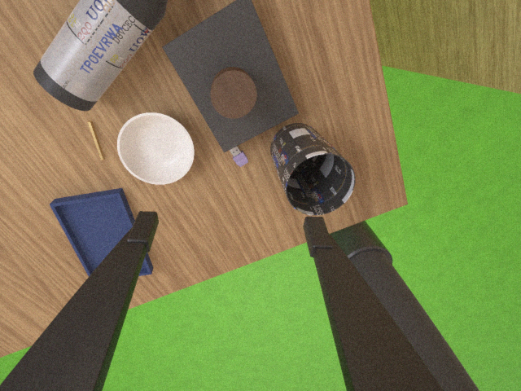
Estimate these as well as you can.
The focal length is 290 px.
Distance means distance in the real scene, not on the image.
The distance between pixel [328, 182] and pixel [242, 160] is 11.9 cm.
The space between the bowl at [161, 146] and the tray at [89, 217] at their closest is 4.4 cm.
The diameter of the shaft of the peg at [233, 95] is 4.9 cm.
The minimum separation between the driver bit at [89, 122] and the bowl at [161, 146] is 3.7 cm.
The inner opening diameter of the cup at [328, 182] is 7.1 cm.
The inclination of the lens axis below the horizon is 60 degrees.
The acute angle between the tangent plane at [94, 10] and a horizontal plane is 19 degrees.
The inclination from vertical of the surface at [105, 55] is 57 degrees.
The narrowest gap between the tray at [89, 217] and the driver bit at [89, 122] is 4.8 cm.
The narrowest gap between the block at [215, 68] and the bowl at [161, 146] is 2.7 cm.
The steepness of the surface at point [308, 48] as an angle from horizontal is 0 degrees.
